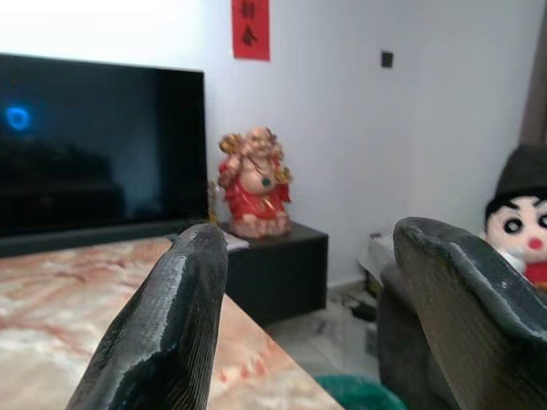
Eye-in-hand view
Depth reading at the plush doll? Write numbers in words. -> One hundred seven centimetres.
